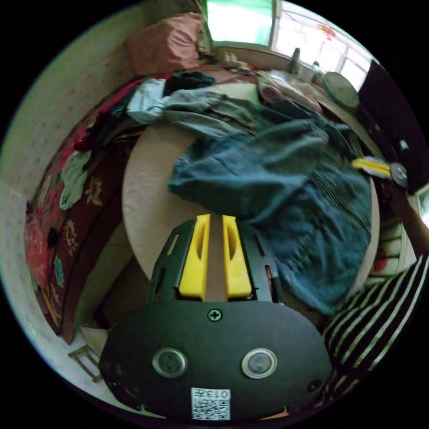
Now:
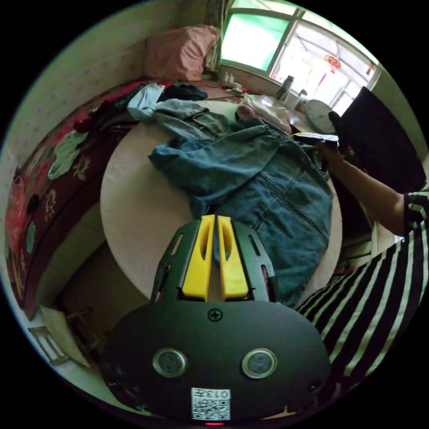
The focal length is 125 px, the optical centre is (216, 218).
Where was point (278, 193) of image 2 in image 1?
[329, 192]
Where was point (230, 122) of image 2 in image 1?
[257, 107]
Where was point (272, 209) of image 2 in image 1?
[326, 213]
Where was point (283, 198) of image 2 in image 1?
[334, 196]
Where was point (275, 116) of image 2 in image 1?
[302, 95]
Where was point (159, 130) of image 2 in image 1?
[175, 131]
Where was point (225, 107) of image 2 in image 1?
[241, 89]
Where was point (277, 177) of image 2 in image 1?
[325, 172]
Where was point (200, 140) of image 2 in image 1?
[231, 136]
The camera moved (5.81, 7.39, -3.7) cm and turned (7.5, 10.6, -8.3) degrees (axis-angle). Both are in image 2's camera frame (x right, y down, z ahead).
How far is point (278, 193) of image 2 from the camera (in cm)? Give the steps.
Same point in image 1: (329, 192)
Lens distortion: too large to triangulate
Depth ≈ 30.5 cm
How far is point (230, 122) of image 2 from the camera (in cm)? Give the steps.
Same point in image 1: (257, 107)
Lens distortion: too large to triangulate
Depth ≈ 38.4 cm
